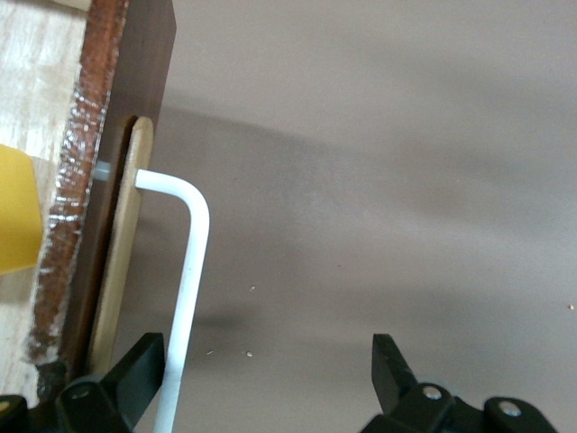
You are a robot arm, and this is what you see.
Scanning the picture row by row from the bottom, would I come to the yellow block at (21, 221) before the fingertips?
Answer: no
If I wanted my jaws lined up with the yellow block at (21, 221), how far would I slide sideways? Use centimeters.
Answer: left by 12 centimeters
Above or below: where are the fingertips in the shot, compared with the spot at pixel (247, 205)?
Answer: below
